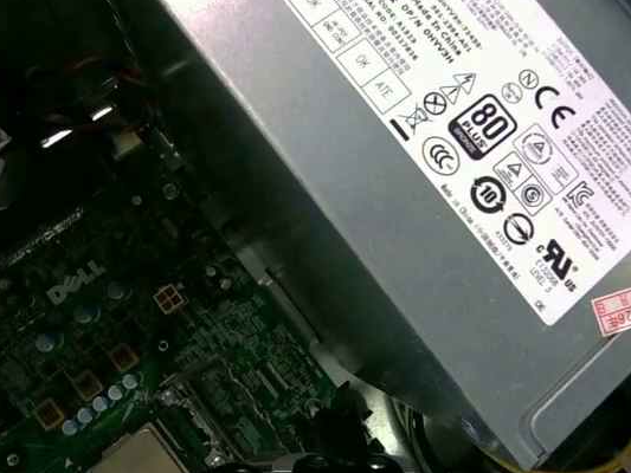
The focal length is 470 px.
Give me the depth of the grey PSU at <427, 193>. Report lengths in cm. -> 8.5 cm.
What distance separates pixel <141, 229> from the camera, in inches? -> 8.5 in.
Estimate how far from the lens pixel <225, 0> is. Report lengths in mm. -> 86 mm.
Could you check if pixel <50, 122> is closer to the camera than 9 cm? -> No.
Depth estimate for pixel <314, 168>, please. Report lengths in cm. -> 8.3 cm.
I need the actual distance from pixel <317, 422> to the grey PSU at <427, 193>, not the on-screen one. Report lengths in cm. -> 15.6 cm.
